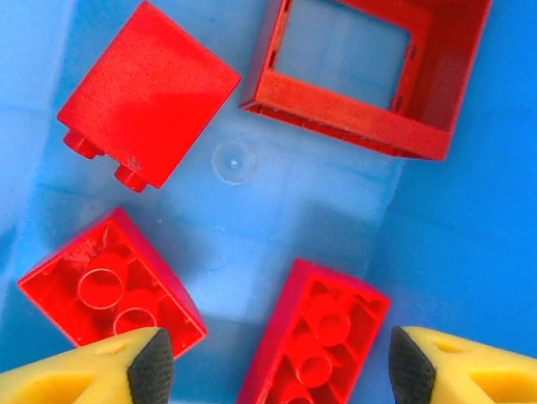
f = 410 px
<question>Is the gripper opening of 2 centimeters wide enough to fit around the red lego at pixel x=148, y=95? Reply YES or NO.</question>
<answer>NO</answer>
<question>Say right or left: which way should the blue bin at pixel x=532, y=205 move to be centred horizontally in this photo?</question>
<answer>left</answer>
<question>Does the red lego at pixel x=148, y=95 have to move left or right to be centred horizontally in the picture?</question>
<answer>right</answer>
